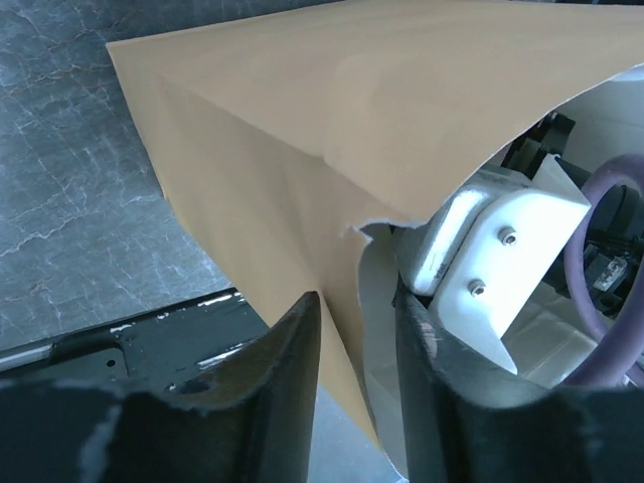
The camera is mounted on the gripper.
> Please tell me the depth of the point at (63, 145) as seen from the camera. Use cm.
29.1 centimetres
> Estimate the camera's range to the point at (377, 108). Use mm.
129 millimetres
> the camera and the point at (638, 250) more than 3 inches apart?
yep
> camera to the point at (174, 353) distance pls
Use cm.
39.3 centimetres
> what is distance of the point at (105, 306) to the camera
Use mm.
348 millimetres
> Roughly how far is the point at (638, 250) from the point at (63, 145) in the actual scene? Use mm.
326 millimetres
